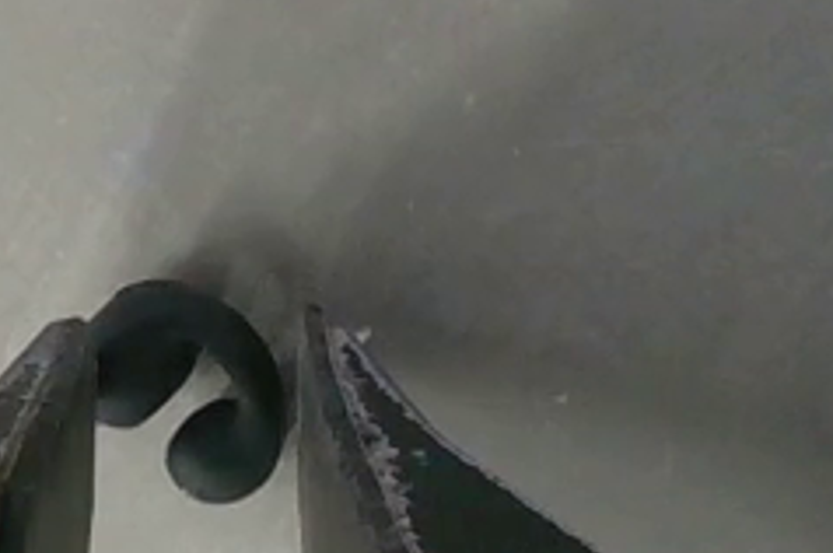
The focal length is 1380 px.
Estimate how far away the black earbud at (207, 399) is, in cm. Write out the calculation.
Real span ≈ 2.6 cm
Edges: (103, 313), (278, 458)
Apparent span = sqrt((278 - 103)^2 + (458 - 313)^2) = 227 px
Distance = focal length * real span / apparent span = 1380 * 2.6 / 227 = 15.8 cm
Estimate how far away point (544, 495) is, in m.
0.145
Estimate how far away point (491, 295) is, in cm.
14.2
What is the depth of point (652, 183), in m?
0.130
